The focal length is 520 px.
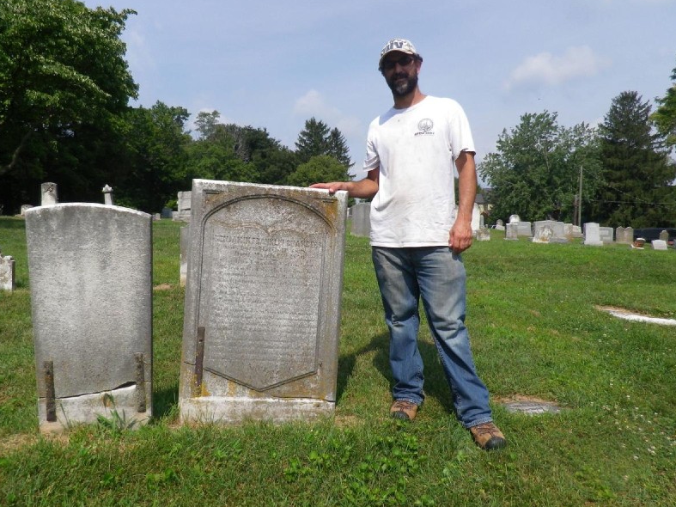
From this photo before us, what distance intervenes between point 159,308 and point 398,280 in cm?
397

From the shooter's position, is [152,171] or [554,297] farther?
[152,171]

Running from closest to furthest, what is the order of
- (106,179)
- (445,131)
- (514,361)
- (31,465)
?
(31,465), (445,131), (514,361), (106,179)

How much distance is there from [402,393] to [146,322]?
5.48 feet

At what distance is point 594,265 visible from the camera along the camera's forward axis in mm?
12030

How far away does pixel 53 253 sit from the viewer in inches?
113

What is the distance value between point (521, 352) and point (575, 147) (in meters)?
44.9

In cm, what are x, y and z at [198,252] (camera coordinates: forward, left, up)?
(317, 84, 1)

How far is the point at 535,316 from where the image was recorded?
21.5 ft

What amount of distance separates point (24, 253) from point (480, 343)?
1027 centimetres

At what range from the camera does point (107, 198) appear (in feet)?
67.6

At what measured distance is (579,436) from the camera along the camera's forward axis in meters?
3.12

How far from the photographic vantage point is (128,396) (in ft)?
10.1

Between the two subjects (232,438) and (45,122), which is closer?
(232,438)

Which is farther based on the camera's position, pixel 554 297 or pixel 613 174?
pixel 613 174

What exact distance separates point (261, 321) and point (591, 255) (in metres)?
12.0

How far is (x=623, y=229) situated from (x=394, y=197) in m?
31.9

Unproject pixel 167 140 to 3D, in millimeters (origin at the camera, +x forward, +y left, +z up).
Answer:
(50544, 16504, 10904)

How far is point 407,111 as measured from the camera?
10.7 feet

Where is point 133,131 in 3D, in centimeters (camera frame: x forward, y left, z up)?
(4245, 1658, 993)

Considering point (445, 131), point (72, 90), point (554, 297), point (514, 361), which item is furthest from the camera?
point (72, 90)

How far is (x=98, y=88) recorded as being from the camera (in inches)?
872

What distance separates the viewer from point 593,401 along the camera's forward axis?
11.9 feet
